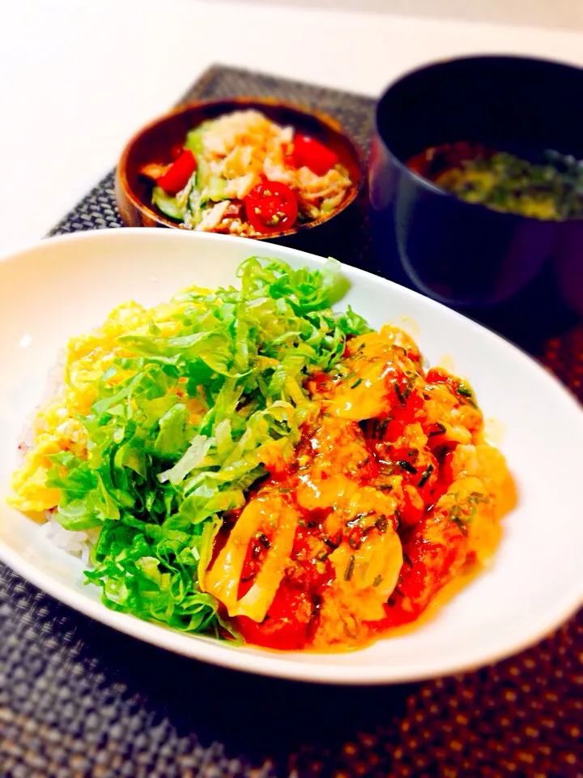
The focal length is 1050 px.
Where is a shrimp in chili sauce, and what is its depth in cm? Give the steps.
Location: (363, 504)
Edge pixels: (259, 643), (458, 380)
Size in pixels = √((458 - 259)² + (643 - 380)²) = 330 px
Real size ≈ 11.3 cm
Depth = focal length × real size / size in pixels = 1050 × 11.3 / 330 = 36.0 cm
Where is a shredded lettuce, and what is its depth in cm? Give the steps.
Location: (210, 451)
Edge pixels: (103, 597), (329, 260)
Size in pixels = √((329 - 103)² + (597 - 260)²) = 406 px
Real size ≈ 14.4 cm
Depth = focal length × real size / size in pixels = 1050 × 14.4 / 406 = 37.2 cm
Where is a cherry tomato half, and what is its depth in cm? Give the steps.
Location: (271, 207)
Edge pixels: (244, 203), (297, 211)
Size in pixels = √((297 - 244)² + (211 - 203)²) = 54 px
Real size ≈ 2.3 cm
Depth = focal length × real size / size in pixels = 1050 × 2.3 / 54 = 44.7 cm
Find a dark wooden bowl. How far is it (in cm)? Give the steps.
Location: (210, 109)
Edge pixels: (117, 170), (351, 138)
Size in pixels = √((351 - 117)² + (170 - 138)²) = 236 px
Real size ≈ 11.2 cm
Depth = focal length × real size / size in pixels = 1050 × 11.2 / 236 = 49.8 cm
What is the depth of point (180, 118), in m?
0.51
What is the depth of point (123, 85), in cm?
66.6
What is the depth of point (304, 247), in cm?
45.1
